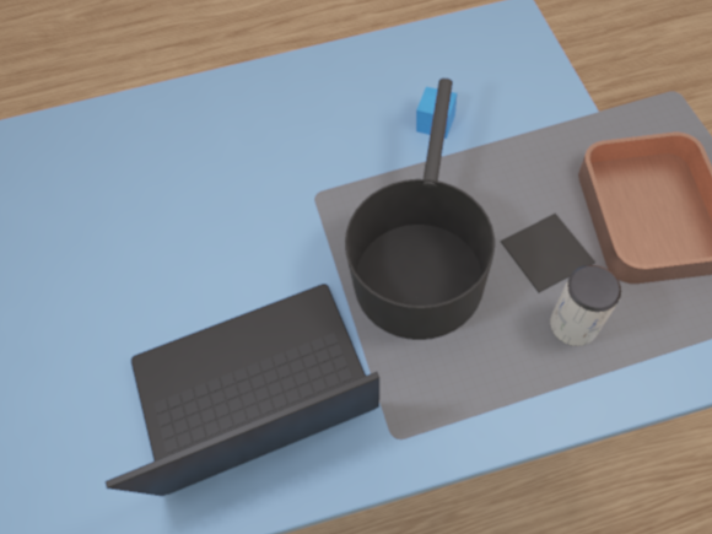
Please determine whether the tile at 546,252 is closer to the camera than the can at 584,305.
no
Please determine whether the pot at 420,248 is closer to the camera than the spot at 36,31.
yes
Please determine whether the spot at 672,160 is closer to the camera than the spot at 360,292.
no
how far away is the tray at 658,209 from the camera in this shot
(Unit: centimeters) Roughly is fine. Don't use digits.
ninety-nine centimetres
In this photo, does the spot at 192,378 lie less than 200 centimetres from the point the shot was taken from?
yes
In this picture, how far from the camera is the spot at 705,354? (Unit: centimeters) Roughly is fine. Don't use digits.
eighty-eight centimetres
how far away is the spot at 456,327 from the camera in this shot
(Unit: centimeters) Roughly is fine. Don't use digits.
ninety-one centimetres
